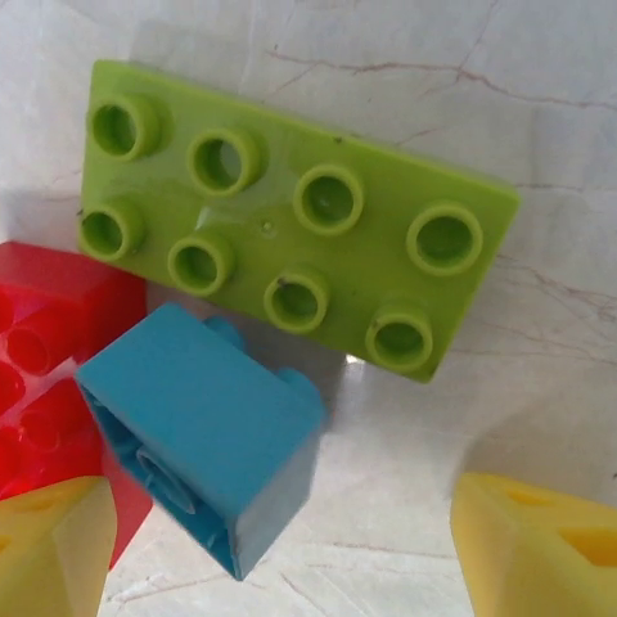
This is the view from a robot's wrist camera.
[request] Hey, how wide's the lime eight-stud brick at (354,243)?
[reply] 1.2 in
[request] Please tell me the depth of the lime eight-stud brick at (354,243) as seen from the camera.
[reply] 2.9 in
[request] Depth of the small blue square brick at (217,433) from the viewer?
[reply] 2.8 in
